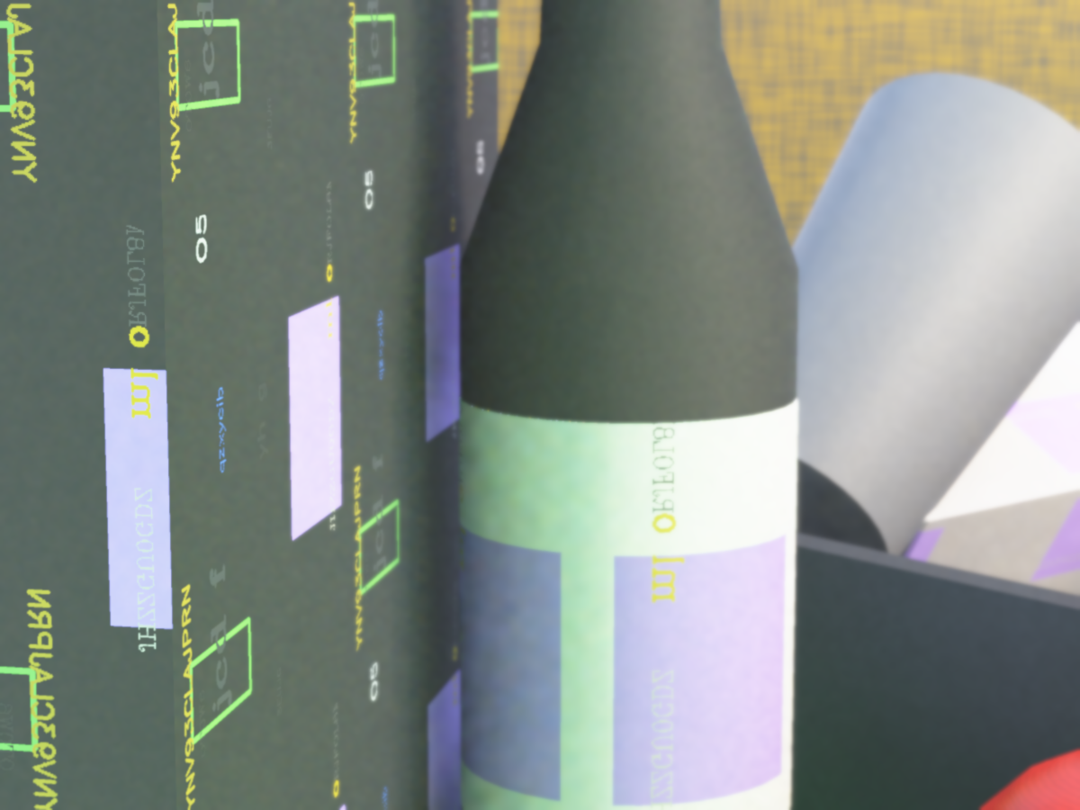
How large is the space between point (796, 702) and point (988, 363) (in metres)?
0.114

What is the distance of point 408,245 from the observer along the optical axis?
41.9 cm

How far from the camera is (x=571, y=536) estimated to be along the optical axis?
0.410 metres

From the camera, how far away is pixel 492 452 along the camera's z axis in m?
0.418

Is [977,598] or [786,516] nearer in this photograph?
[786,516]

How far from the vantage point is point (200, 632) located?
318 millimetres

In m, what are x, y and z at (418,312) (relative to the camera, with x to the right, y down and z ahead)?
(-0.021, -0.016, 0.427)

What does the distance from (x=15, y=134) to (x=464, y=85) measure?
0.166 m

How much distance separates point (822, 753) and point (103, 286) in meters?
0.241

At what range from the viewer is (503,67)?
3.175 ft

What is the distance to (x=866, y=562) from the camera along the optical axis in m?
0.483

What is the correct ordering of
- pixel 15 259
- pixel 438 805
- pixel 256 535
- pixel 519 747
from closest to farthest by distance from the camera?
pixel 15 259
pixel 256 535
pixel 519 747
pixel 438 805

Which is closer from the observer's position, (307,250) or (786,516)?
(307,250)

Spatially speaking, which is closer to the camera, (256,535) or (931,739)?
(256,535)

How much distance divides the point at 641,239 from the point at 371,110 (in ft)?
0.162

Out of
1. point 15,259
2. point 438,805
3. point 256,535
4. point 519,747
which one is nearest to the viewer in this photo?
point 15,259

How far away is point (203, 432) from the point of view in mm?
317

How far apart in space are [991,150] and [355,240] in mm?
243

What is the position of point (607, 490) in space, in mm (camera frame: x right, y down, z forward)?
(11, 14, 408)

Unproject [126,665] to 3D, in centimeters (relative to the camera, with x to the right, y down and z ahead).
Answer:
(-5.2, 3.3, 31.0)

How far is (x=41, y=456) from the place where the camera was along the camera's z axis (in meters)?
0.307

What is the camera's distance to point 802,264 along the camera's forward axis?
23.09 inches

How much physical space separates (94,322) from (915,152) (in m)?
0.324
